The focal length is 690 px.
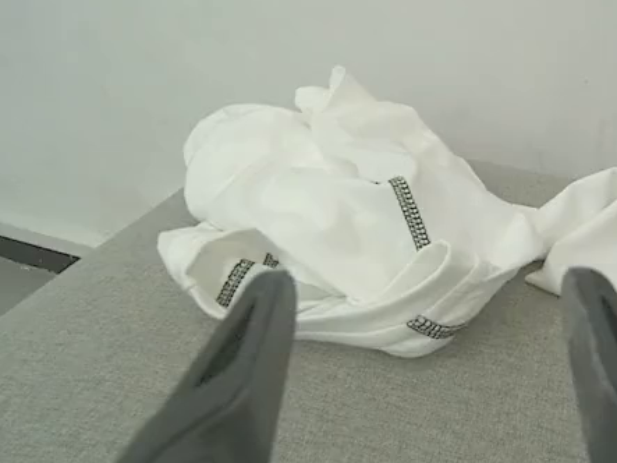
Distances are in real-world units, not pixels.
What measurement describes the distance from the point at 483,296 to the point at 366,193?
8.1 cm

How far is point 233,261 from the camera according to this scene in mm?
357

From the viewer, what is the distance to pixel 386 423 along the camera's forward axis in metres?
0.29

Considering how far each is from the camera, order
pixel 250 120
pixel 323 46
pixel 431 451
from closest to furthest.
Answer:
pixel 431 451
pixel 250 120
pixel 323 46

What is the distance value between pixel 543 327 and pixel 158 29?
1.951ft

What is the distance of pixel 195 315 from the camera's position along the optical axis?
1.233 feet

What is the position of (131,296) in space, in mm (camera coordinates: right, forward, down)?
(-95, 406, 36)

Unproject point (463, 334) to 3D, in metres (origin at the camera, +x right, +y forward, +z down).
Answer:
(0.075, 0.334, 0.051)

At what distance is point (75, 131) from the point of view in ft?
3.03

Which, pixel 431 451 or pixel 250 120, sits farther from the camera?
pixel 250 120

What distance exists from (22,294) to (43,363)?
74.5 centimetres

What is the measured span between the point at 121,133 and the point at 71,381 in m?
0.58

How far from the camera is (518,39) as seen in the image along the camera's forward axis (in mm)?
600

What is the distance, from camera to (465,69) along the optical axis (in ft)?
2.10

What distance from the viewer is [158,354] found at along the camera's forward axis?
1.153 feet

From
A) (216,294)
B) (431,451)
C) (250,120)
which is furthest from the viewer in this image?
(250,120)

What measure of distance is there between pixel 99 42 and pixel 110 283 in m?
0.49

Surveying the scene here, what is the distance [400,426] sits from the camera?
0.29 m

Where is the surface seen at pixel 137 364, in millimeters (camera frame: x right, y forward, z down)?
(-78, 350, 63)

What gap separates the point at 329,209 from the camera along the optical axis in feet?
1.14

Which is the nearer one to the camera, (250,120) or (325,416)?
(325,416)

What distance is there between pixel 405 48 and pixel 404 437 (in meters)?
0.46

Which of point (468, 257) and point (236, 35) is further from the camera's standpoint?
point (236, 35)
